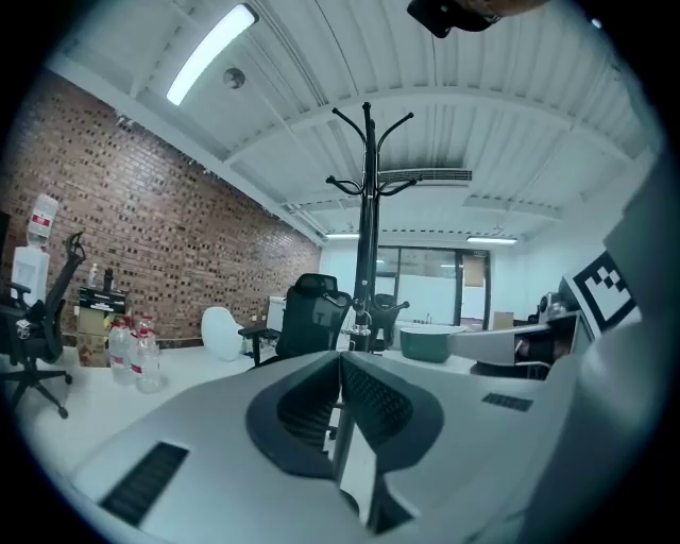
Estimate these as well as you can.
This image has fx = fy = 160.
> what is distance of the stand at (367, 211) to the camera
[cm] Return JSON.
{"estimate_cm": 71.8}
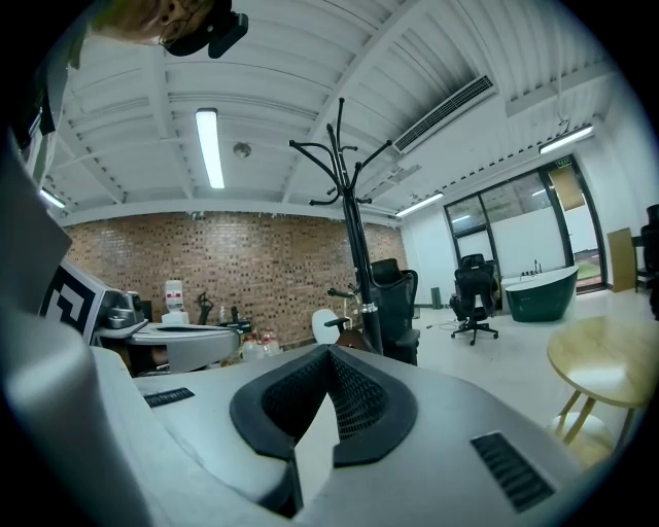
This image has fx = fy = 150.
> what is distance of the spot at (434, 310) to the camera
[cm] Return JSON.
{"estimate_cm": 615.0}
